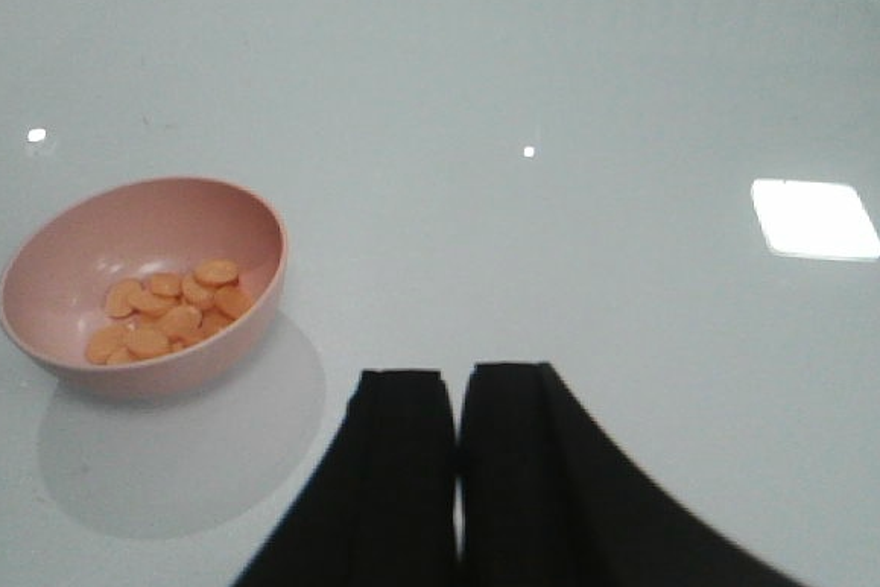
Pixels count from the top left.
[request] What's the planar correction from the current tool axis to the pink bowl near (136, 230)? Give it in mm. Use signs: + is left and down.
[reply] (+175, +83)
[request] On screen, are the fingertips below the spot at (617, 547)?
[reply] no
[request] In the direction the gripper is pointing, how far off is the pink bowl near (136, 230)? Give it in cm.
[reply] 28.9
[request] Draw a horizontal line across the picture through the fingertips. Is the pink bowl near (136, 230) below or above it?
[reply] above
